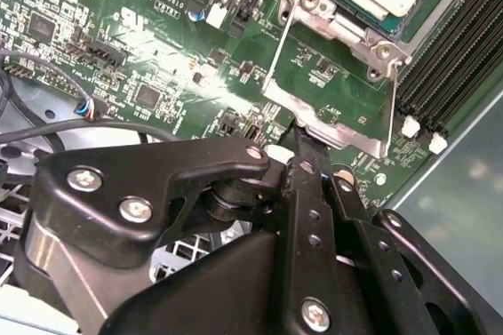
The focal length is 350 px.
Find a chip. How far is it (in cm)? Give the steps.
Pixel: (147, 97)
Edge pixels: (137, 92), (156, 102)
Size in the image = sqrt((156 - 137)**2 + (102 - 92)**2) = 21 px
Actual size ~ 1.2 cm
Distance = focal length * actual size / size in the image = 350 * 1.2 / 21 = 20.0 cm
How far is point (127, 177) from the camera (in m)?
0.076
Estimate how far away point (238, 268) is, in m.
0.072
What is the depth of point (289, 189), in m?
0.105
